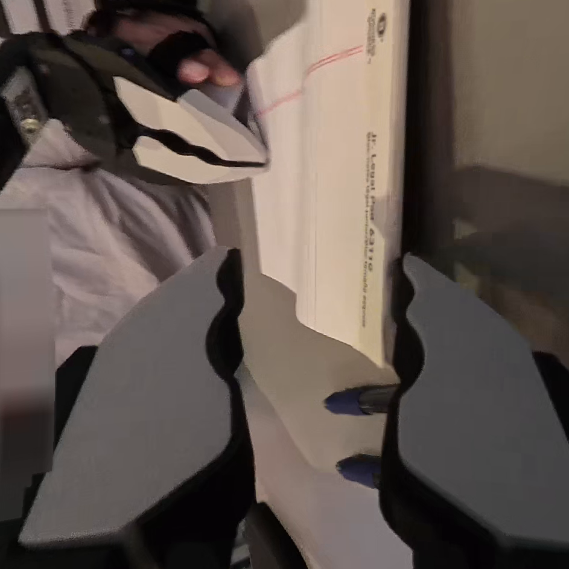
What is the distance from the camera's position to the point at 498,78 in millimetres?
118

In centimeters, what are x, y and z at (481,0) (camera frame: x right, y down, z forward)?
(5.0, -7.0, 11.9)

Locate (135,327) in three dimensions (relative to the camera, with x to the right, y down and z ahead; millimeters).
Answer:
(-29, 9, 98)

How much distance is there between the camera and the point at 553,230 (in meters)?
0.108

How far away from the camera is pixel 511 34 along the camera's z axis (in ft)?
0.366

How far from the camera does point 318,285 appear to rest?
0.212 meters

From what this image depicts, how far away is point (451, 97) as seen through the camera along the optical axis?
135 mm

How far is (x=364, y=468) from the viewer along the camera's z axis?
21.2 centimetres

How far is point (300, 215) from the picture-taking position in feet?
0.793

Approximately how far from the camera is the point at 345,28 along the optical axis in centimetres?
17.0

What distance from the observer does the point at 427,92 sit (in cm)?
14.5

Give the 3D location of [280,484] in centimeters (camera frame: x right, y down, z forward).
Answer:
(0.0, 17.1, 41.0)
